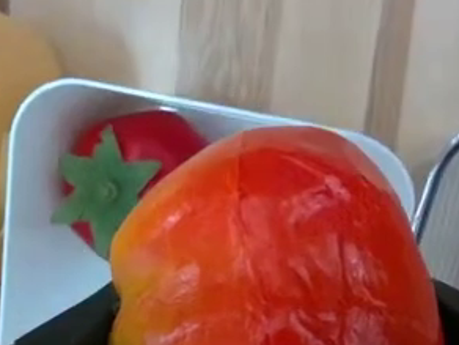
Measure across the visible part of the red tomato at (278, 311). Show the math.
Actual size ≈ 5.1 cm
Endpoints: (118, 311), (437, 311)
Apparent size = 437 - 118 = 319 px
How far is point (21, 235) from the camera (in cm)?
18.6
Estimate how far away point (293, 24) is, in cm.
23.2
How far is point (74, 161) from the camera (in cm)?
18.6
